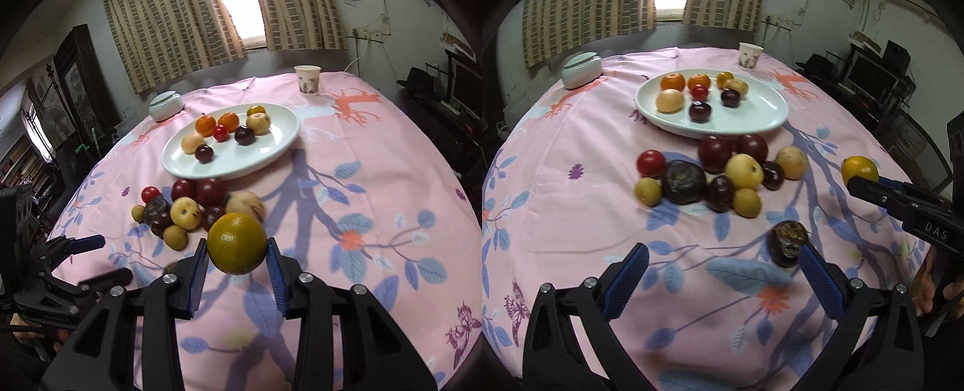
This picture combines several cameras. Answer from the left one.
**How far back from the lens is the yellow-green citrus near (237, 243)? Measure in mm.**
Somewhere near 104 mm.

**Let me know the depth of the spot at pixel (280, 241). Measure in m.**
Its depth is about 0.18 m.

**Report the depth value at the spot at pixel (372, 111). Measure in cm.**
The spot at pixel (372, 111) sits about 29 cm away.

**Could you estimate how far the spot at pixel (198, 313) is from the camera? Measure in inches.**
Its depth is about 6 in.

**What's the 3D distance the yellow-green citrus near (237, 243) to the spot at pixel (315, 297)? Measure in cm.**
I'd say 5 cm.

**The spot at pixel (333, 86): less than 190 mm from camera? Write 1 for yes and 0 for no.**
0

